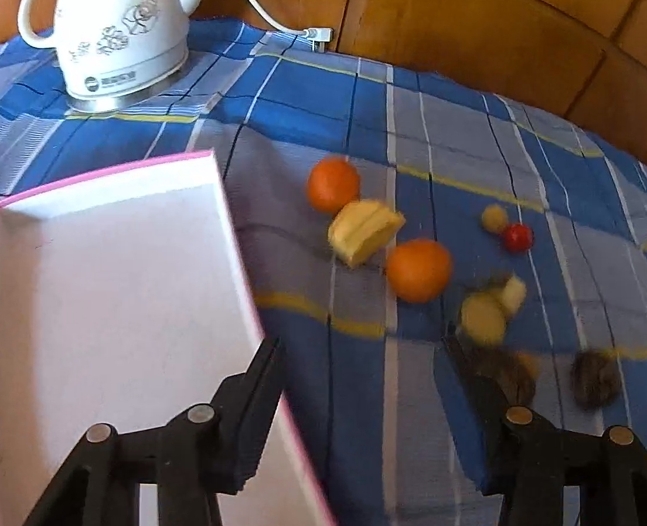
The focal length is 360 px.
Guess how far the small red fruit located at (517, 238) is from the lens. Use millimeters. Approximately 265 millimeters.
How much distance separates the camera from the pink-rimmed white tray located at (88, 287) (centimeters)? Approximately 19.5 centimeters.
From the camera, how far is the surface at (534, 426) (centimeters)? Approximately 6.7 centimeters.
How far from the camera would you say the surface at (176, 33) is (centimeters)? Approximately 28.5 centimeters.
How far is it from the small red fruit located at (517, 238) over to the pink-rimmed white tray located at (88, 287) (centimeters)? Approximately 31.9 centimeters.
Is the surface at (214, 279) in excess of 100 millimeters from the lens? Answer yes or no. Yes.
